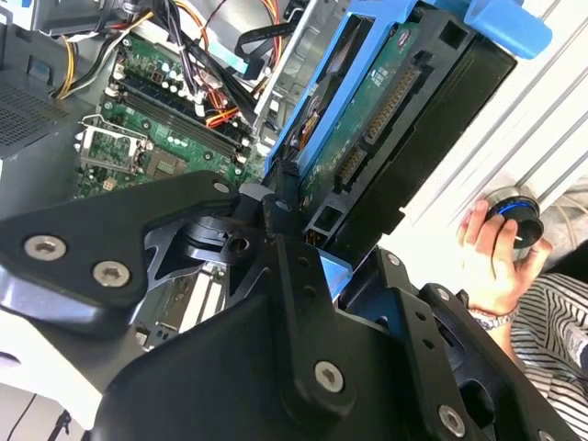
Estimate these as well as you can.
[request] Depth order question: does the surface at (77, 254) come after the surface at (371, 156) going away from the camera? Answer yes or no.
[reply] no
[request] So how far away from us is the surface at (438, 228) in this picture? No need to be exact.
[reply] The surface at (438, 228) sits 49 centimetres from the camera.
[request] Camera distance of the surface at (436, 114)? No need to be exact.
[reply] The surface at (436, 114) sits 10 centimetres from the camera.
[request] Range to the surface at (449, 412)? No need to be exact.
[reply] The distance between the camera and the surface at (449, 412) comes out to 7 centimetres.
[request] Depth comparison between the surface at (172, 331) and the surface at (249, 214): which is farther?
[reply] Of the pair the surface at (172, 331) and the surface at (249, 214), the one farther out is the surface at (172, 331).
